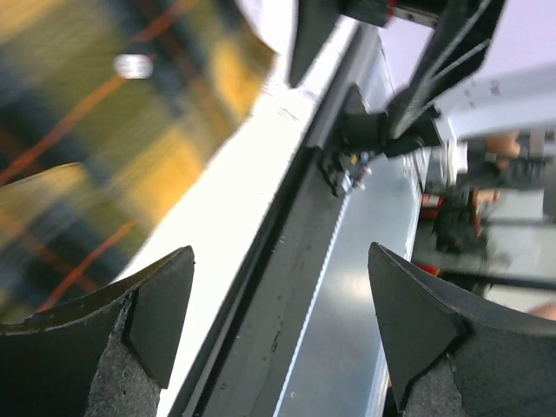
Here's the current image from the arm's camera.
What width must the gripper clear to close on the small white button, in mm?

13 mm

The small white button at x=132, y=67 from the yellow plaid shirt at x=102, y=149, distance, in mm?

49 mm

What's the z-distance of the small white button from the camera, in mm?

188 mm

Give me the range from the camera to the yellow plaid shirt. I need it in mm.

190 mm

